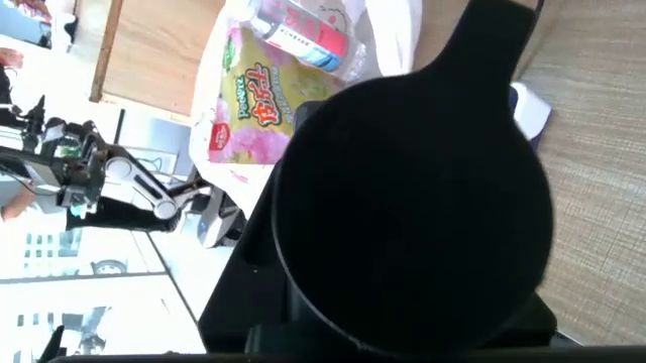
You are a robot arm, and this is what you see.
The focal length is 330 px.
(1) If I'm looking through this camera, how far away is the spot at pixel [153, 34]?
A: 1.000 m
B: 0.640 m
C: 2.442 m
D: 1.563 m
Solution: B
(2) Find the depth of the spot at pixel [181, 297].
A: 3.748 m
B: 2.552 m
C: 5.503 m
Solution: B
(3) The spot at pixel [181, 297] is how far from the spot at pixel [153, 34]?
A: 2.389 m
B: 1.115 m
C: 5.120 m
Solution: A
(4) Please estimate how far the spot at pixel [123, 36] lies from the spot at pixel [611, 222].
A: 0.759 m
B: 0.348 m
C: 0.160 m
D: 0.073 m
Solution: A
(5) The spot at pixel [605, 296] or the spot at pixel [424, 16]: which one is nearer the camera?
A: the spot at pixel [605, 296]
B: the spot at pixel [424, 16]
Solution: A
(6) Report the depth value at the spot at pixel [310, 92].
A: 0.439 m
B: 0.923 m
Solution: A
